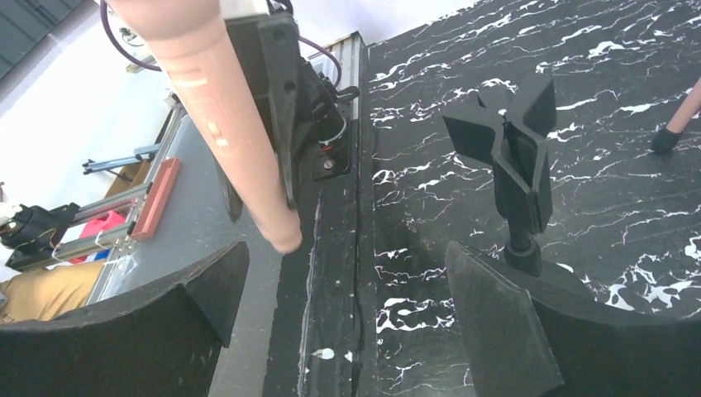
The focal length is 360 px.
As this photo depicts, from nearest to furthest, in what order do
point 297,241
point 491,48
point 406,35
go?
point 297,241 < point 491,48 < point 406,35

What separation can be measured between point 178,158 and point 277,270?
0.508 meters

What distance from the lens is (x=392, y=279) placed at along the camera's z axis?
0.443 metres

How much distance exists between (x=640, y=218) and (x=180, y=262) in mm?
673

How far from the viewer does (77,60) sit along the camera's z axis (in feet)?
7.459

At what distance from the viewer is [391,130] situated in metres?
0.597

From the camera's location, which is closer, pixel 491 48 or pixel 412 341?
pixel 412 341

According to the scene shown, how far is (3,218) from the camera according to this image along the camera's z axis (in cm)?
82.2

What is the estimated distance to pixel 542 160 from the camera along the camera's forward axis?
0.127m

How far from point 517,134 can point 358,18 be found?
0.735 metres

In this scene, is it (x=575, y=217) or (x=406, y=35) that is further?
(x=406, y=35)

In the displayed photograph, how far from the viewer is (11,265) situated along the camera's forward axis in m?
0.868

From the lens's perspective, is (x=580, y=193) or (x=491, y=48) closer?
(x=580, y=193)

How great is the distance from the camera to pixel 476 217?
0.441 meters

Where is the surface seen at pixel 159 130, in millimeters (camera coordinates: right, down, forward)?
(-1495, -560, 2772)

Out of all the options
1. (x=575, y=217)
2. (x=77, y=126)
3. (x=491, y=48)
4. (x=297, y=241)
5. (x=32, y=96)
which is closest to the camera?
(x=297, y=241)

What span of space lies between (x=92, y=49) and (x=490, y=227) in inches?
114.51

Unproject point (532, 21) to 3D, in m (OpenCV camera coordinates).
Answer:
(0.305, -0.303, 0.595)

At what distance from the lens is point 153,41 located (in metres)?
0.151

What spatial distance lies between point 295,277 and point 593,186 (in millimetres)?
388

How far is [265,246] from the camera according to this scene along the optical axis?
1.868 ft

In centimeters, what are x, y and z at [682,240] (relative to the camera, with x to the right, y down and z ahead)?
(31.2, 3.6, 33.4)

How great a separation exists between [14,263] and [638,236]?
3.982ft
